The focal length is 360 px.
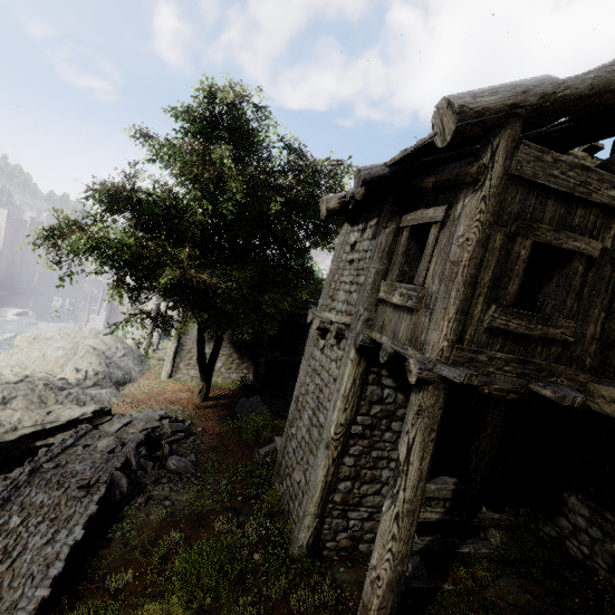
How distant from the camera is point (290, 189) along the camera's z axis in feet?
39.4

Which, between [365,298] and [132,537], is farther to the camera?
[132,537]

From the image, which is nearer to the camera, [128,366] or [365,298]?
[365,298]

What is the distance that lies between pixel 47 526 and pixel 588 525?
1026 cm

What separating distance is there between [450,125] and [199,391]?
15.8m

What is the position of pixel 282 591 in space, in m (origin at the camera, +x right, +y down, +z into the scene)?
(-0.41, 4.75, 5.98)

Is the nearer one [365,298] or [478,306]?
[478,306]

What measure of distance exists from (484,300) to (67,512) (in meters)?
8.76

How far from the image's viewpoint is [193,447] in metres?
12.0

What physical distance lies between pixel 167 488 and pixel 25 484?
3.02m

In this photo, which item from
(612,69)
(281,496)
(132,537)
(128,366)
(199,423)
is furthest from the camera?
(128,366)

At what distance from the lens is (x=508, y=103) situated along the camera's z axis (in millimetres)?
4283

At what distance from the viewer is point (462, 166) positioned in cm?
484

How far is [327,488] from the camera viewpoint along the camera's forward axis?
262 inches

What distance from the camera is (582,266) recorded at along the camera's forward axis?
4889 millimetres

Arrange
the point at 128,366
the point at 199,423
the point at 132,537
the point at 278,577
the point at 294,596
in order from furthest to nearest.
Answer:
the point at 128,366
the point at 199,423
the point at 132,537
the point at 278,577
the point at 294,596

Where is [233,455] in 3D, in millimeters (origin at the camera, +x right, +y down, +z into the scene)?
(-2361, 4759, 11415)

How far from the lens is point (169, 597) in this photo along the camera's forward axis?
225 inches

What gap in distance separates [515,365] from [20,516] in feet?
30.1

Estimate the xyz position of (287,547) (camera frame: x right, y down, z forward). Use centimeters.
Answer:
(-40, 471, 701)

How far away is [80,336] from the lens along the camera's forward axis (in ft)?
73.8

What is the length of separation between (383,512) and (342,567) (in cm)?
281

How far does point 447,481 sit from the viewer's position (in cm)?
756
